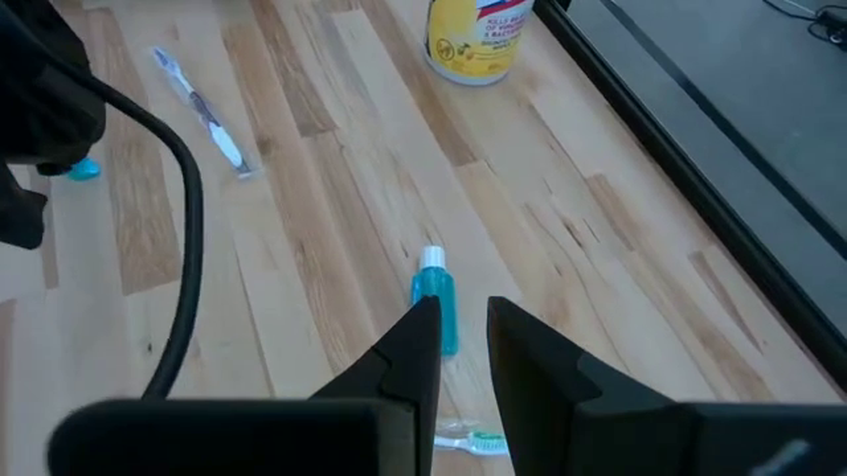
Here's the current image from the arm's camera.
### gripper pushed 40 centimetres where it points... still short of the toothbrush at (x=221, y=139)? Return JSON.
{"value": false}

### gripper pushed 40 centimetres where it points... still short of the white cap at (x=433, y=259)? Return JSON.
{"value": false}

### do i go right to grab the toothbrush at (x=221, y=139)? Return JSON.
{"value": false}

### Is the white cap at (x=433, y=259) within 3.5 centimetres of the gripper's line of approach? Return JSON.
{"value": false}

